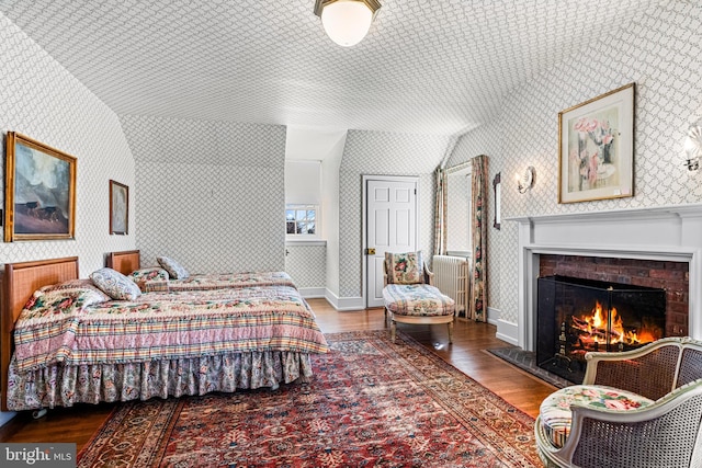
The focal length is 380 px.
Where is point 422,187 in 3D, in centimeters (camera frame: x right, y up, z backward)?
(119, 76, -619)

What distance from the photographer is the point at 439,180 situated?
607cm

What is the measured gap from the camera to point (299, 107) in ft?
14.0

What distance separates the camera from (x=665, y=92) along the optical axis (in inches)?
97.8

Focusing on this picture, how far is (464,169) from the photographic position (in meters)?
5.56

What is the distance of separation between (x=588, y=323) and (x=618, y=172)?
46.5 inches

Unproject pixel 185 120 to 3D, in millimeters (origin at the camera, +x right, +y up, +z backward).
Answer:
(-2084, 1440, -4734)

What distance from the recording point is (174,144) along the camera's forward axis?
5.02 meters

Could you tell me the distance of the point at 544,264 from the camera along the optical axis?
3.68 m

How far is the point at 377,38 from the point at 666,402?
8.75ft

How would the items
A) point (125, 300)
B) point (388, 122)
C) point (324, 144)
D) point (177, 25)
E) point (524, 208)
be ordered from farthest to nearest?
point (324, 144)
point (388, 122)
point (524, 208)
point (125, 300)
point (177, 25)

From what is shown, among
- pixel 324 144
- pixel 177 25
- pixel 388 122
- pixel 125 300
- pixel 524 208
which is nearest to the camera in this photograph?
pixel 177 25

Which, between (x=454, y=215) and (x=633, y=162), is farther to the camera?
(x=454, y=215)

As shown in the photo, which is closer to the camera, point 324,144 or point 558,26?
point 558,26

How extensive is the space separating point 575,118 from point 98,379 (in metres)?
4.16

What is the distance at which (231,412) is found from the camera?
2.52 m

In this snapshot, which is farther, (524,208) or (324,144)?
(324,144)

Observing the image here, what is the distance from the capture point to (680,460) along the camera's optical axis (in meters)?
1.29

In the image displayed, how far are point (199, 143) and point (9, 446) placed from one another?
12.6 ft

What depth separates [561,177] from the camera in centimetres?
333

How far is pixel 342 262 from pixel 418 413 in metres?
3.51

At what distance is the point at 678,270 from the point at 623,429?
5.62ft

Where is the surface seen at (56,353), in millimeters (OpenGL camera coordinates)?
(-1871, -760, -2383)
